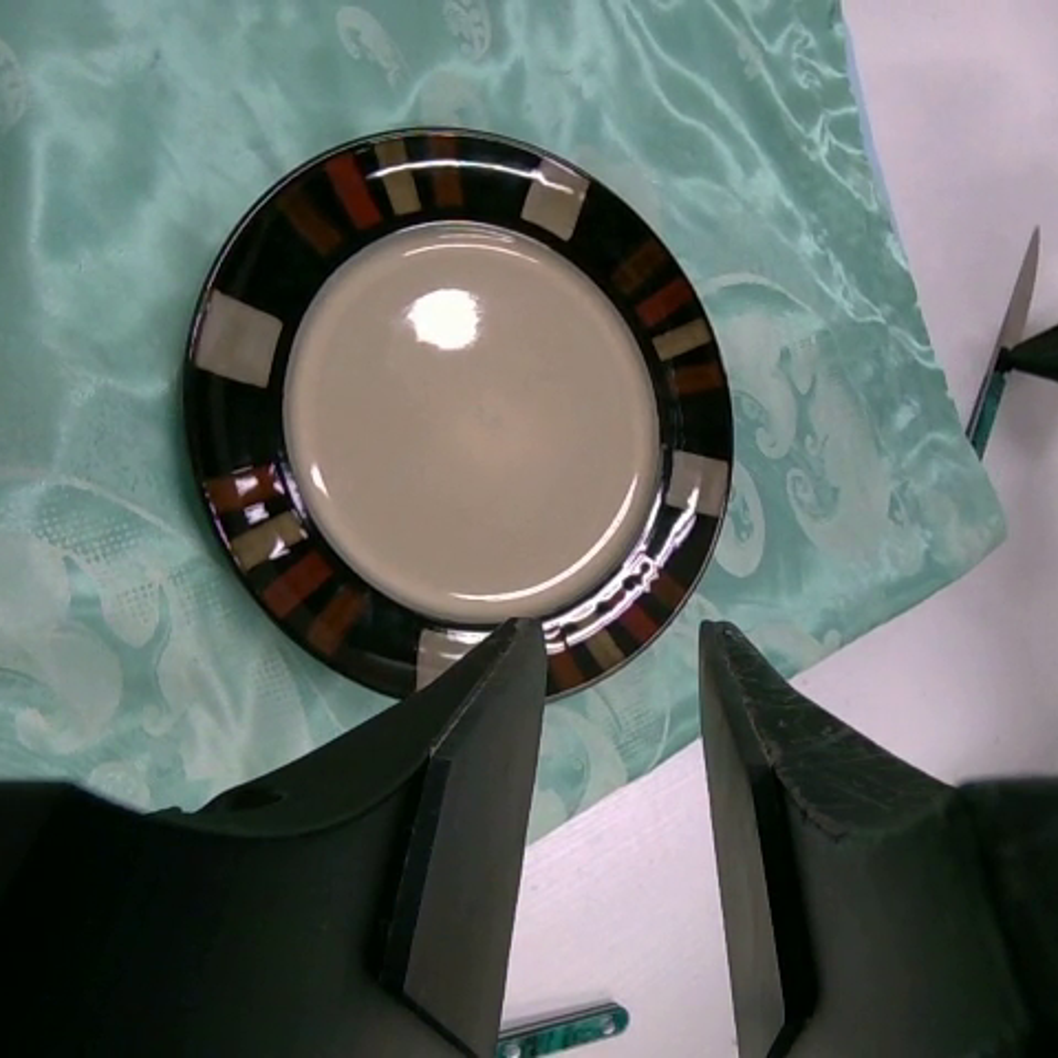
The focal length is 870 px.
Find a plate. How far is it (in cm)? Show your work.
Location: (459, 402)
Edges: (185, 409), (730, 416)
Size in pixels = √((730 - 185)² + (416 - 409)²) = 545 px
True size ≈ 22.0 cm
Distance from the camera = focal length × true size / size in pixels = 870 × 22.0 / 545 = 35.1 cm
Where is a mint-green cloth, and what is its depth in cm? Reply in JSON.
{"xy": [111, 131], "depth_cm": 27.7}
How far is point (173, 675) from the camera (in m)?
0.286
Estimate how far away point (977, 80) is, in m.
0.542
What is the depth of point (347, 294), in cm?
31.6
